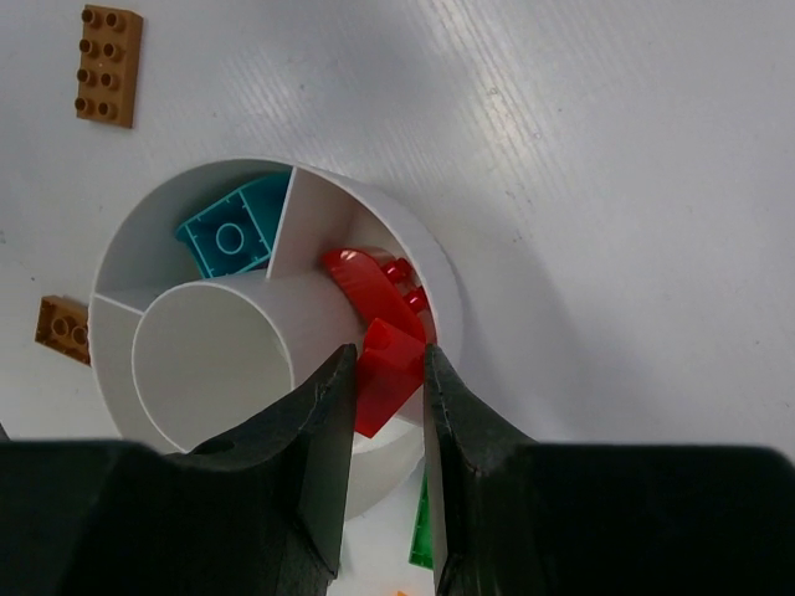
### If only the right half of the picture were blacked out, would the round white plastic dish seen at x=213, y=360 be mostly blacked out too?
No.

### I want a half-size crop that includes the part of the round white plastic dish seen at x=213, y=360. Which half do I discard, left or right?
Right.

